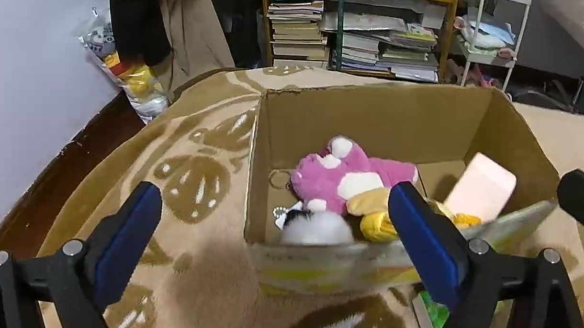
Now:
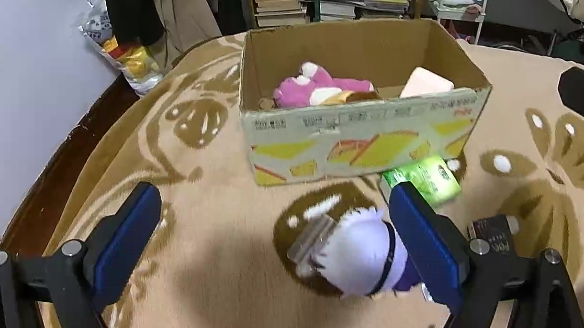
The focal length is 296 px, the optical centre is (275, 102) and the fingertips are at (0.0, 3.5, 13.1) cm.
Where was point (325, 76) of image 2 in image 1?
[361, 157]
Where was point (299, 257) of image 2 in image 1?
out of view
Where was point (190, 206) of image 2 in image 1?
[174, 303]
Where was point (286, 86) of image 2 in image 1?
[309, 166]
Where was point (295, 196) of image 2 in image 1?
[308, 310]
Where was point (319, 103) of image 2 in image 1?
[349, 196]
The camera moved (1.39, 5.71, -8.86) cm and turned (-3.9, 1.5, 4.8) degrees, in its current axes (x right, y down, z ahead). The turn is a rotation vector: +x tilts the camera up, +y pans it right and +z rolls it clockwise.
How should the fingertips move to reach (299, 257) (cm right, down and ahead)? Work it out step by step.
In image 1: out of view, so can't triangulate
Depth ≈ 24.1 cm
Right of the camera ≈ 2.2 cm
Down from the camera ≈ 14.0 cm
Offset = (right, down, depth) - fingertips = (2.2, 14.0, 24.1) - (0.0, 3.5, 13.1) = (2.2, 10.5, 11.0) cm
Would closing now pinch that exact spot? no
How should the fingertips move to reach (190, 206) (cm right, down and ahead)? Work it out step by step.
In image 1: (174, 303)
Lens distortion: too large to triangulate
Depth ≈ 30.4 cm
Right of the camera ≈ -9.5 cm
Down from the camera ≈ 11.6 cm
Offset = (right, down, depth) - fingertips = (-9.5, 11.6, 30.4) - (0.0, 3.5, 13.1) = (-9.5, 8.1, 17.3) cm
Would closing now pinch that exact spot? no
